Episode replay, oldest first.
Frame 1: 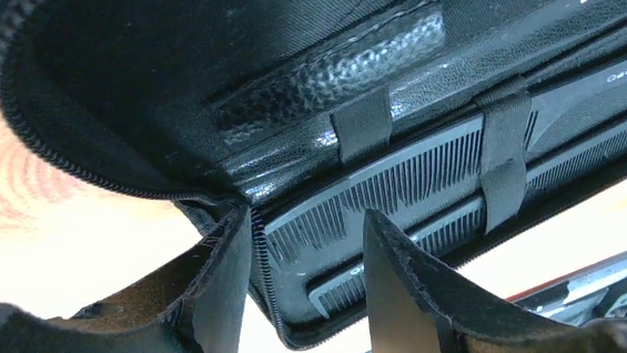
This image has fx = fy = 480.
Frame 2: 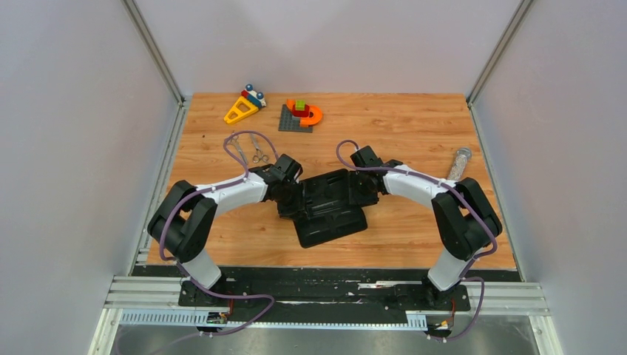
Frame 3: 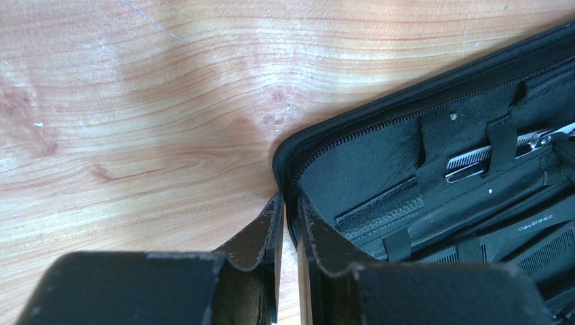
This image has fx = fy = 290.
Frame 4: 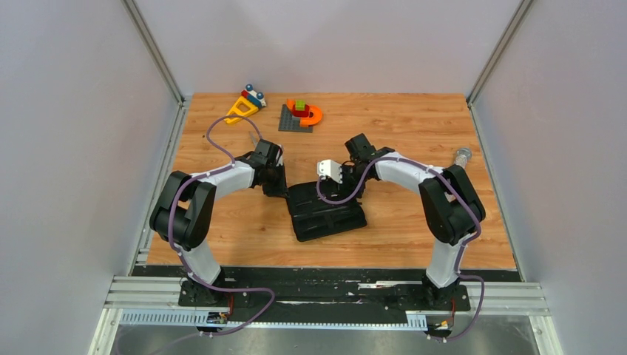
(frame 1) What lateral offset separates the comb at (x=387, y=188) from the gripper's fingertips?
Maybe 2.7 cm right.
